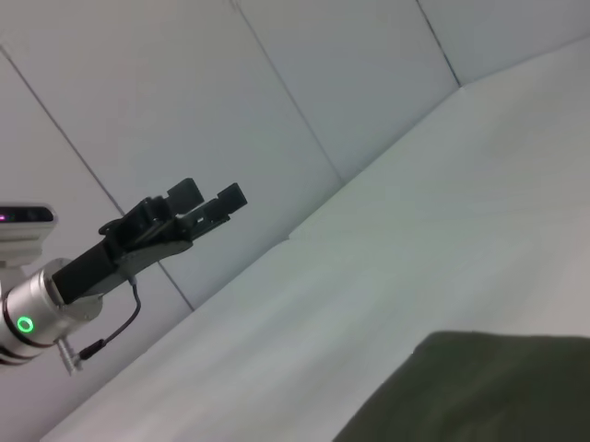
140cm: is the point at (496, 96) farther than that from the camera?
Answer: no
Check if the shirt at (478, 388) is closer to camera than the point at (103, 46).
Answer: yes
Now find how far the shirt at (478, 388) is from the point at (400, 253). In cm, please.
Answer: Estimated: 28.9cm.
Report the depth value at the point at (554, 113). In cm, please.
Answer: Looks like 77.1cm.
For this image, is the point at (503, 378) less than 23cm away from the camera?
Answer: no
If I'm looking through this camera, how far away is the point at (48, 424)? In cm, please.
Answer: Around 81.8cm.
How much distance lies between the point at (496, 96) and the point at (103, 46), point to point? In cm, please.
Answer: About 68.0cm.
